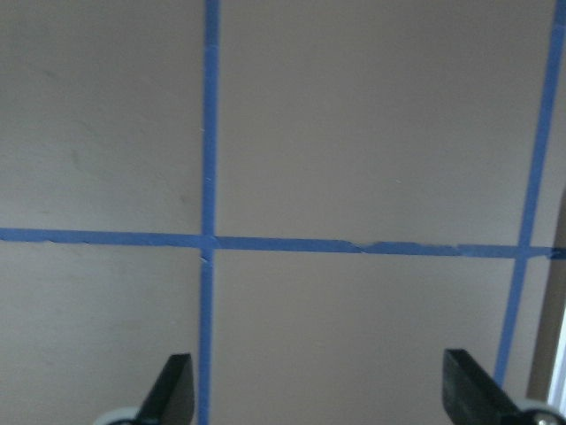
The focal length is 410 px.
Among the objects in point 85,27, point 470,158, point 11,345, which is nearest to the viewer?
point 85,27

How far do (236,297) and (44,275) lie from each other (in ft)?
0.474

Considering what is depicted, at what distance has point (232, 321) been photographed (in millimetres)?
320

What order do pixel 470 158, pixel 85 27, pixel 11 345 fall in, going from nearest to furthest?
pixel 85 27
pixel 470 158
pixel 11 345

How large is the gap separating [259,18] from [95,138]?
0.140 m

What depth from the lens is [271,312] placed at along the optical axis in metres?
0.319

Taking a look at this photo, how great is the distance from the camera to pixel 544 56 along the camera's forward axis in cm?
28.5

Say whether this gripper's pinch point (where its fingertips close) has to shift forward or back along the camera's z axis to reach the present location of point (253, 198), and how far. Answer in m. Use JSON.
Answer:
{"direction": "forward", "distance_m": 0.140}

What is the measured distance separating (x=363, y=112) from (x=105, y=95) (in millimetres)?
178

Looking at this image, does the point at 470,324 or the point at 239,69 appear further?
the point at 470,324

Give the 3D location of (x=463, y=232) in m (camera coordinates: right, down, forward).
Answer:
(0.135, 0.015, 0.310)

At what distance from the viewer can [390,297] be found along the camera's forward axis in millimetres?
319

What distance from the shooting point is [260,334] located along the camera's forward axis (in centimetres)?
32.3

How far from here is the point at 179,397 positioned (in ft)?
0.419

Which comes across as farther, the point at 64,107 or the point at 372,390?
the point at 372,390

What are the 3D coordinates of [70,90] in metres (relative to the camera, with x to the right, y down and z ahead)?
(-0.147, -0.083, 0.281)

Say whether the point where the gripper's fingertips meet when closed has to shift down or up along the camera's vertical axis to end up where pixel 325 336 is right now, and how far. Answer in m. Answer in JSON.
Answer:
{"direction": "down", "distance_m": 0.040}

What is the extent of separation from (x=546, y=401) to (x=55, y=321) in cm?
40.1

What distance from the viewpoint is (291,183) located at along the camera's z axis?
0.979 ft

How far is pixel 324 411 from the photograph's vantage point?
339 millimetres

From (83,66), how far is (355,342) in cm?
28.2

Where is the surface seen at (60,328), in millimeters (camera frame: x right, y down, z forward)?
(-173, 90, 317)

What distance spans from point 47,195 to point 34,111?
5.9 centimetres

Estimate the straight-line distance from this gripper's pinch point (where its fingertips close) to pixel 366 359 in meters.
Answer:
0.188

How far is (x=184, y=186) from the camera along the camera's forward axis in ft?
0.973

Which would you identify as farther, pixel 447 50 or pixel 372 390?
pixel 372 390

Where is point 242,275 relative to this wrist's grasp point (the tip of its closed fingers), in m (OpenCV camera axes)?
(-0.044, -0.010, 0.152)
